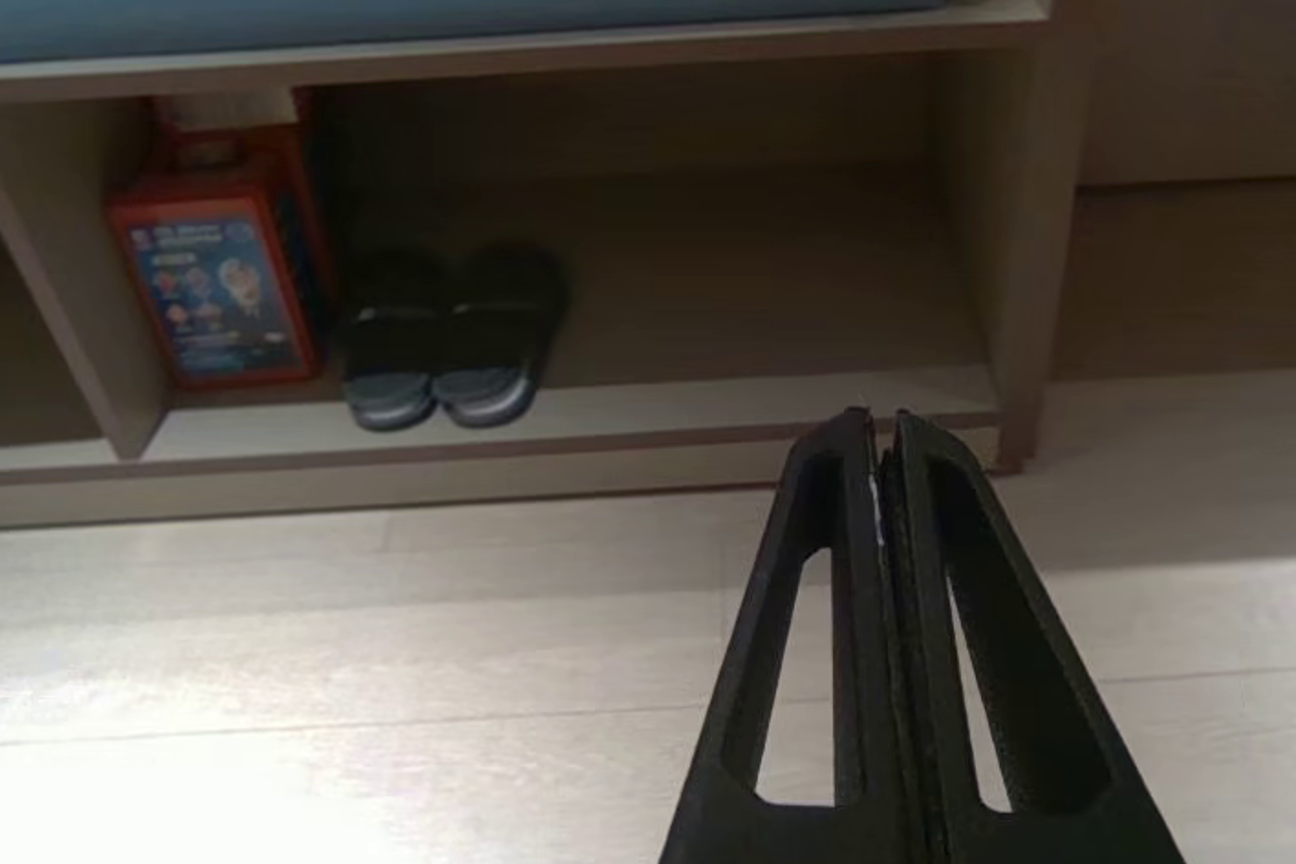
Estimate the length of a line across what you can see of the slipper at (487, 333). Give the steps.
True span ≈ 9.7 cm
Opposite edges: (450, 325), (549, 346)
Span in the image = √((549 − 450)² + (346 − 325)²) = 101 px
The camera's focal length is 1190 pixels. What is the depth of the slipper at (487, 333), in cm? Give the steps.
Distance from the camera = focal length × true span / span in the image = 1190 × 9.7 / 101 = 114.3 cm
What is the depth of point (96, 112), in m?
1.010
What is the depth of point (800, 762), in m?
0.856
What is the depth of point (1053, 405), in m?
1.201
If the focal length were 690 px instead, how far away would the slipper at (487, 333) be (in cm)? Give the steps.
Distance from the camera = focal length × true span / span in the image = 690 × 9.7 / 101 = 66.3 cm
